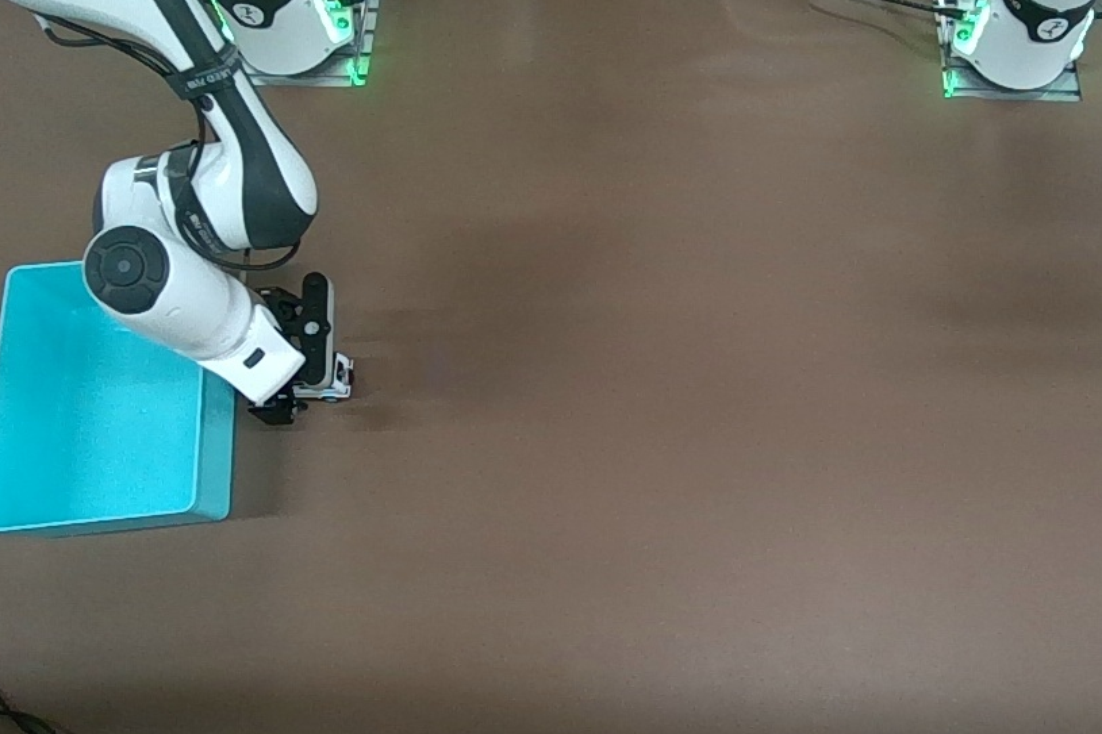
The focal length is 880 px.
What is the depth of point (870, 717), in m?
0.983
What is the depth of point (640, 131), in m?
1.212
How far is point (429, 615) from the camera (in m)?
1.017
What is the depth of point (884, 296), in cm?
114.5
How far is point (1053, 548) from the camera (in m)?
1.044
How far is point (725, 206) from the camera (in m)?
1.187
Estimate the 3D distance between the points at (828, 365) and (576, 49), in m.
0.576
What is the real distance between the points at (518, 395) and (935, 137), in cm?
67.1
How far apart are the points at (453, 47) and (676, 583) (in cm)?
81.8
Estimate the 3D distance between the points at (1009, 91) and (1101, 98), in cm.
12.8
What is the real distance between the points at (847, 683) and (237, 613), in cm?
70.3
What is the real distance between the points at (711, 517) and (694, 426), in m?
0.114
